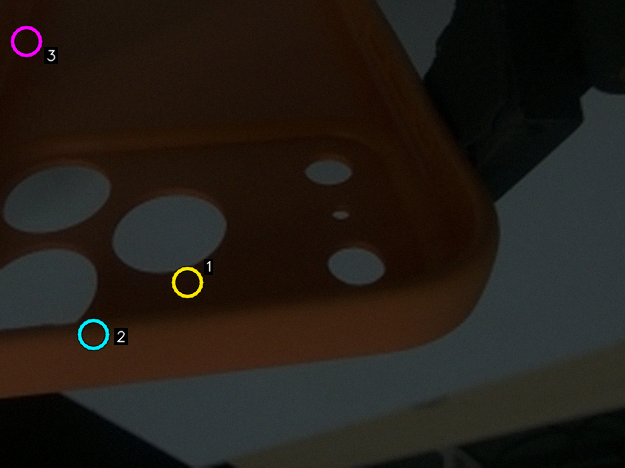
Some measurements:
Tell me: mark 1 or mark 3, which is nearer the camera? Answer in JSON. {"estimate": "mark 1"}
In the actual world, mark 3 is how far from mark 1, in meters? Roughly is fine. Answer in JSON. {"estimate_m": 0.06}
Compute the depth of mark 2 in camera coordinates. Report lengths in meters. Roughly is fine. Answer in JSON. {"estimate_m": 0.06}
